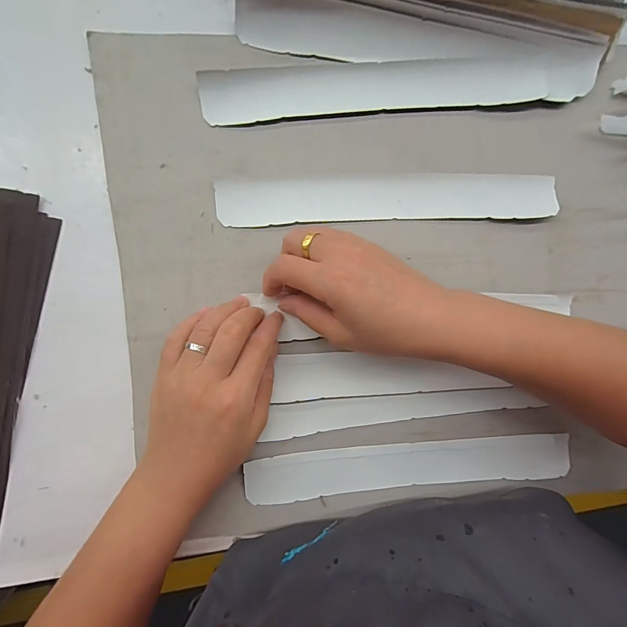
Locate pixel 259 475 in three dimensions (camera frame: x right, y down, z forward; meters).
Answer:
(-0.041, 0.123, 0.271)

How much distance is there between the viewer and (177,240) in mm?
259

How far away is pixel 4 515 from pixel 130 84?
318 mm

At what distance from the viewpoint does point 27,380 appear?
0.254 m

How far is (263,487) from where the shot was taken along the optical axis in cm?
27.2

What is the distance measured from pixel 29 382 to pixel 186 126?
0.214 metres

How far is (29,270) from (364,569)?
0.281 metres

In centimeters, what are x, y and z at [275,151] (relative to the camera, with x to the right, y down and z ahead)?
(-2.8, -11.9, 26.2)

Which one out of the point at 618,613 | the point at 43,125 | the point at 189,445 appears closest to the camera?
the point at 618,613

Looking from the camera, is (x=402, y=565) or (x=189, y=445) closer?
(x=402, y=565)

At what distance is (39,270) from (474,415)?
342 mm

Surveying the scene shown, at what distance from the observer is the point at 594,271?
0.293 m

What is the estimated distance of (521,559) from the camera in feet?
0.585

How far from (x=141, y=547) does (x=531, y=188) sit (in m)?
0.375

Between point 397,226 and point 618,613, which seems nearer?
point 618,613

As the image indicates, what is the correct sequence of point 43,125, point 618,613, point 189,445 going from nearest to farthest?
point 618,613 < point 189,445 < point 43,125

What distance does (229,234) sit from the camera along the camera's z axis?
265 millimetres

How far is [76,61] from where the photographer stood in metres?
0.242

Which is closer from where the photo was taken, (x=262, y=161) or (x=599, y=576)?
(x=599, y=576)

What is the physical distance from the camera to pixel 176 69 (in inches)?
9.82

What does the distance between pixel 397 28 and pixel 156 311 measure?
0.264m

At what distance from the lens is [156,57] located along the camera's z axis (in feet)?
0.814

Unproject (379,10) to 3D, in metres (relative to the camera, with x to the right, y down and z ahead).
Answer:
(0.045, -0.208, 0.246)
